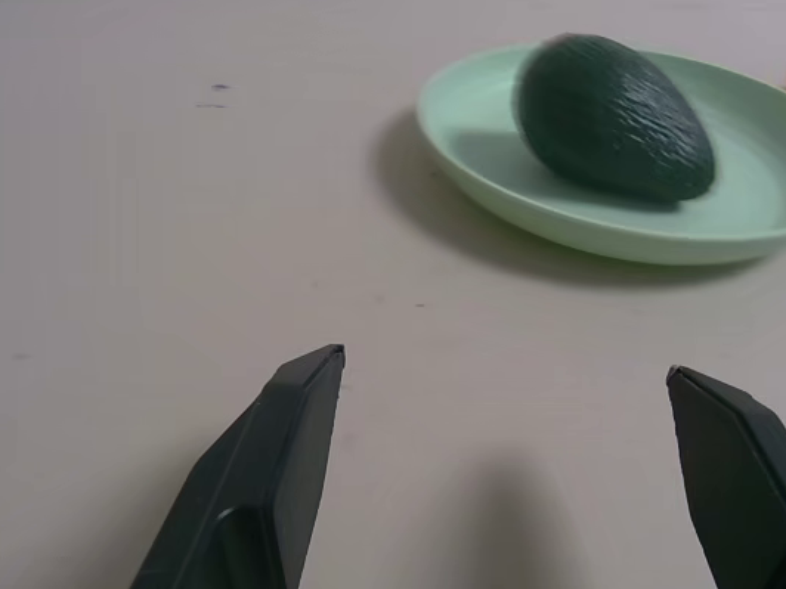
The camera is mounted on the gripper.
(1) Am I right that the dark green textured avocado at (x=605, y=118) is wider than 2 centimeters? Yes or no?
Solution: yes
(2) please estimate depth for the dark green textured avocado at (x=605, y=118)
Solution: 9 inches
